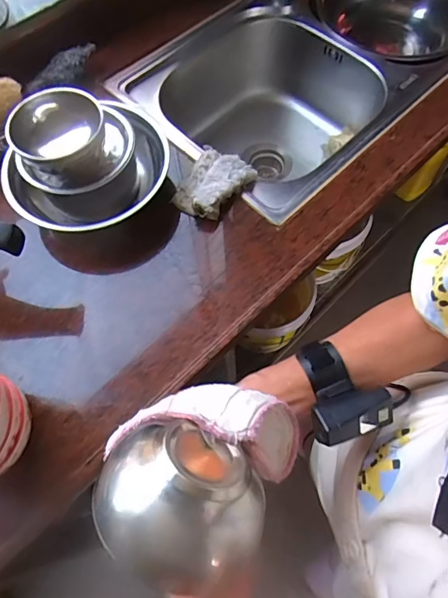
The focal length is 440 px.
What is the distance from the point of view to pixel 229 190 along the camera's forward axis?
0.63 m

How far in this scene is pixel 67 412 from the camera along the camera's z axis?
0.52m

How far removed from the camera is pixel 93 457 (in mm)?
512

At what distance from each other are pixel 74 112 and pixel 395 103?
0.53m

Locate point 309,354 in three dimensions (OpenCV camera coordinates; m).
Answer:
(0.080, 0.051, 0.409)

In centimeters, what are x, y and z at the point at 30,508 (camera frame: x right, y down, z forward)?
(-21.7, 23.4, 51.4)

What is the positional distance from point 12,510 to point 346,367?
15.86 inches

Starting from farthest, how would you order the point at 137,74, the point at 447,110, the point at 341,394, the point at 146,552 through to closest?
the point at 137,74 > the point at 447,110 > the point at 341,394 > the point at 146,552

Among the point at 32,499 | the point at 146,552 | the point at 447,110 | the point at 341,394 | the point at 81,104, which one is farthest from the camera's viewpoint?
the point at 447,110

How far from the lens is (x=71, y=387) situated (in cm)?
54.1

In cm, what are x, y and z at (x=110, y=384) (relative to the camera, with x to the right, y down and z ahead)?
(-13.6, 10.3, 54.3)

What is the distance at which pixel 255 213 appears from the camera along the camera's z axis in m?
0.64

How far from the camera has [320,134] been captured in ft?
3.21

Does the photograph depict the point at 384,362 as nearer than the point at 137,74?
Yes

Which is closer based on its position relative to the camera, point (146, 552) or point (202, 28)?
point (146, 552)

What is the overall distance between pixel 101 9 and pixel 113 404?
2.422ft

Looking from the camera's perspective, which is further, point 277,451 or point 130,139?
point 130,139

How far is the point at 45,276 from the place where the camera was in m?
0.61

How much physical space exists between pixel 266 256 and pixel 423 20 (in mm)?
751

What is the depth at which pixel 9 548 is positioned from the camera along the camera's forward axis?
501mm

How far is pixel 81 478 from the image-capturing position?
513 mm

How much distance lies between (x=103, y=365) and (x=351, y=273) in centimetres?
106.5

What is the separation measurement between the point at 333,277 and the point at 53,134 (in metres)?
1.00
